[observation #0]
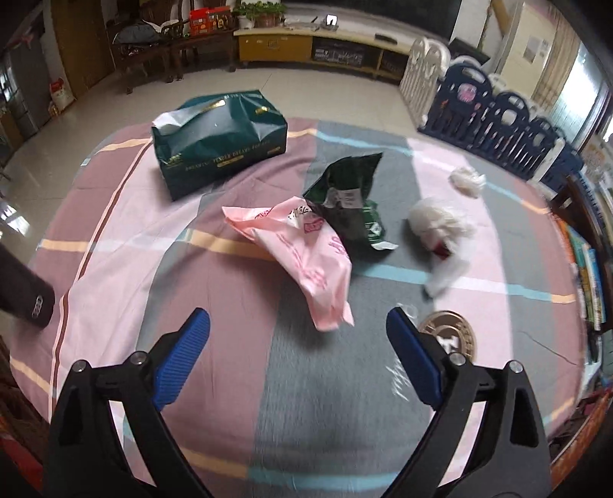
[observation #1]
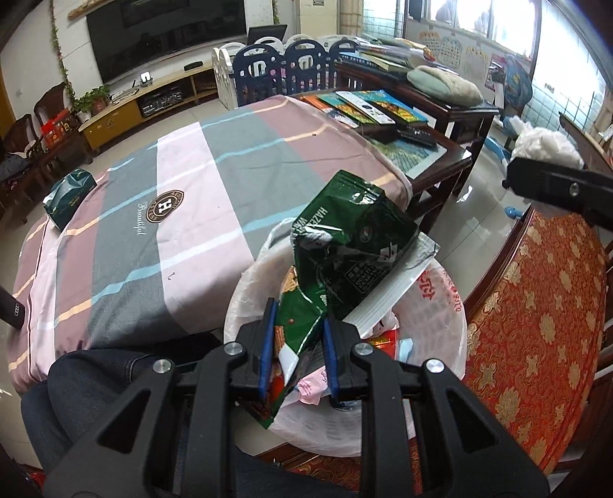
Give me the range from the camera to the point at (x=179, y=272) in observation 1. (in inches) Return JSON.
{"result_in": 11.2}
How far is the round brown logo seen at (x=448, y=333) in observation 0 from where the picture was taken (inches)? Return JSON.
{"result_in": 7.4}
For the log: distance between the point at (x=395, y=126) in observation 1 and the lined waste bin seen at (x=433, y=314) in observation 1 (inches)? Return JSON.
{"result_in": 16.4}
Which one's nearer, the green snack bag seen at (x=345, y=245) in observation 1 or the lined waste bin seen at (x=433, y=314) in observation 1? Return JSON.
{"result": "green snack bag"}
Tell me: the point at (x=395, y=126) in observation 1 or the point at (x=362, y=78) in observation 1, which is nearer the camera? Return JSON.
{"result": "point at (x=395, y=126) in observation 1"}
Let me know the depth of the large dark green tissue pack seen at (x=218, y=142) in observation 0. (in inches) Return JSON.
{"result_in": 8.8}
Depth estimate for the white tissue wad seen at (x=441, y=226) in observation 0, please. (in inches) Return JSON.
{"result_in": 7.6}
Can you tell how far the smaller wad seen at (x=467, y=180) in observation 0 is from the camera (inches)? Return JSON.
{"result_in": 10.7}
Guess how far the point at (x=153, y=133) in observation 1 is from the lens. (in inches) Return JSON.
{"result_in": 65.1}
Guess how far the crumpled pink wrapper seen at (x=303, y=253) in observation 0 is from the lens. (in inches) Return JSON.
{"result_in": 6.6}
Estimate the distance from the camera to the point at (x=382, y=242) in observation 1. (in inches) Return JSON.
{"result_in": 4.4}
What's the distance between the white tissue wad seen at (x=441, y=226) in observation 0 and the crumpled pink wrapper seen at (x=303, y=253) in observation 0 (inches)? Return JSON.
{"result_in": 5.3}
